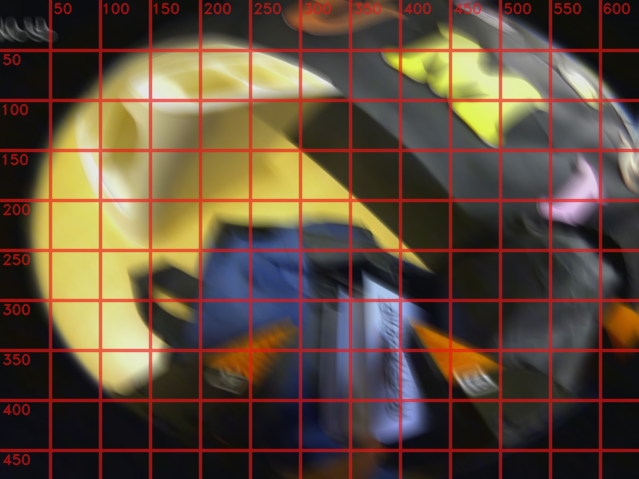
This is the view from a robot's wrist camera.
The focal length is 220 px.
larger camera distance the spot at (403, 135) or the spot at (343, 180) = spot at (343, 180)
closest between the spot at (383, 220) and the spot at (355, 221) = spot at (355, 221)
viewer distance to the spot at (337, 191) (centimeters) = 45.2
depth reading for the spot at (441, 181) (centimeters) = 39.1
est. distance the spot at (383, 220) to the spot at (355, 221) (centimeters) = 10.7
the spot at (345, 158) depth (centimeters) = 43.8
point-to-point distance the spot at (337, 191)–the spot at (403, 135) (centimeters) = 20.3
